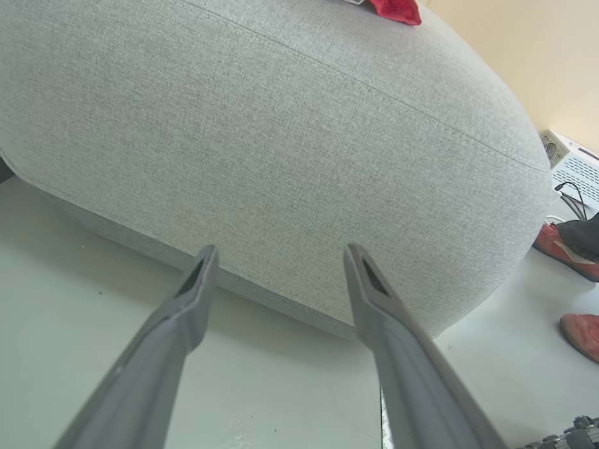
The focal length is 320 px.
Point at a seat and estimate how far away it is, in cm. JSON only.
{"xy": [264, 148], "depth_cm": 24.1}
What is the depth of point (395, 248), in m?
0.27
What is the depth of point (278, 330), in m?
0.41
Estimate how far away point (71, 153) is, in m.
0.27
